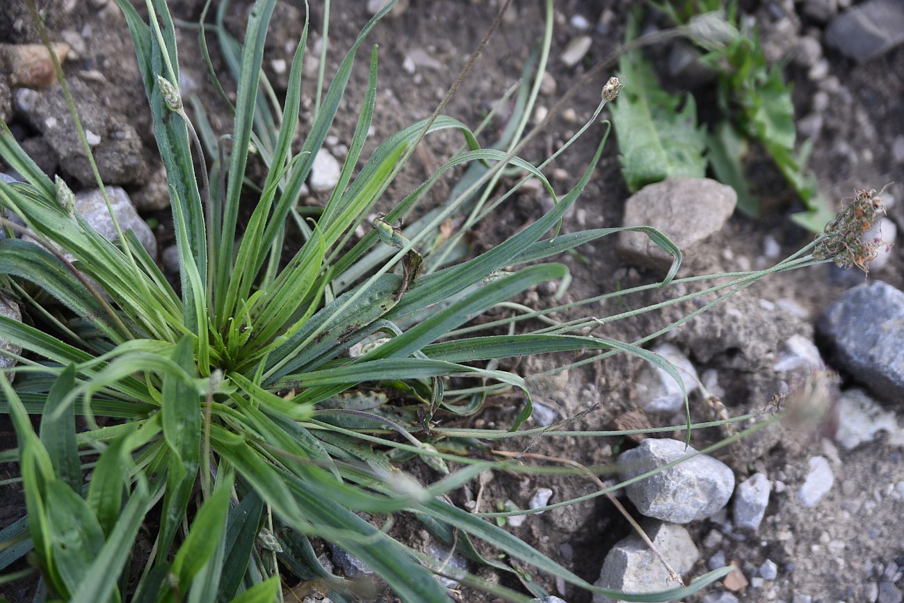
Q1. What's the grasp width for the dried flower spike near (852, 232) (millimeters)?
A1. Looks like 17 mm.

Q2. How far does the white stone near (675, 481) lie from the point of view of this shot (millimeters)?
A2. Approximately 334 mm.

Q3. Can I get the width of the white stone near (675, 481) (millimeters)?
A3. Around 30 mm across.

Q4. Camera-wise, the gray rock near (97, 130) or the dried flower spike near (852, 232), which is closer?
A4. The dried flower spike is nearer the lens.

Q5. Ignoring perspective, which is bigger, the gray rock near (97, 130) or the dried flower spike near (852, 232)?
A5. The bigger one is the gray rock.

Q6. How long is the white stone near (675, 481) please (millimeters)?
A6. 43 mm.

